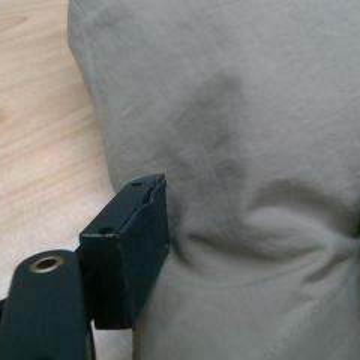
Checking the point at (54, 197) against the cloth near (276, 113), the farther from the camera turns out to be the point at (54, 197).
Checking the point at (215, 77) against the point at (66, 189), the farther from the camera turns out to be the point at (66, 189).
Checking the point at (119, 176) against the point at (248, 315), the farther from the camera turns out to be the point at (119, 176).
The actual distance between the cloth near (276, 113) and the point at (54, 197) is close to three inches.
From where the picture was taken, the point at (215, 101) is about four inches away.
